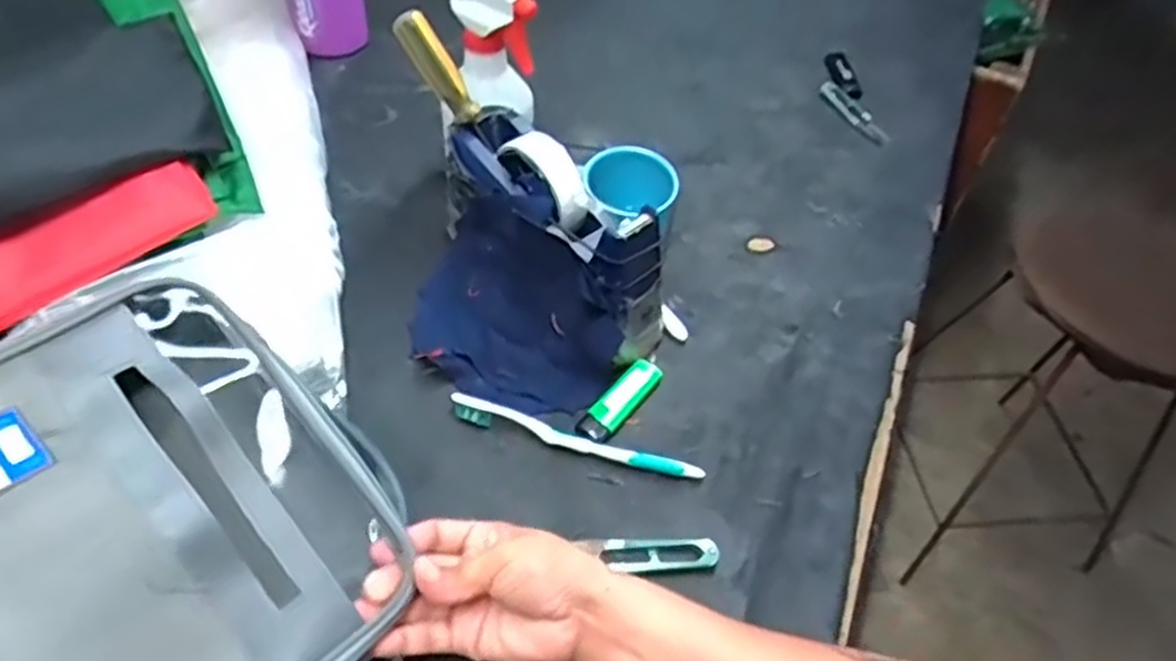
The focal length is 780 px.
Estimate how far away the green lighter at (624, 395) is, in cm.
57.0
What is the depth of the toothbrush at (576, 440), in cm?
54.3
